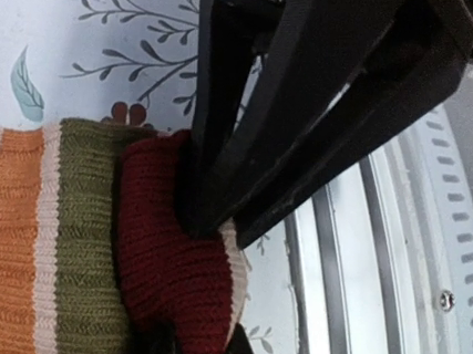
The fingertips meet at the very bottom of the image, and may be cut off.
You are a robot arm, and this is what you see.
The lateral shift required before the jaws line up with the floral cloth at <24, 9> is 2.8 inches to the left.
The remaining forward travel before the fingers are even with the floral cloth at <24, 9> is 3.2 inches.
For the jaws to point directly at the floral cloth at <24, 9>, the camera frame direction is up.
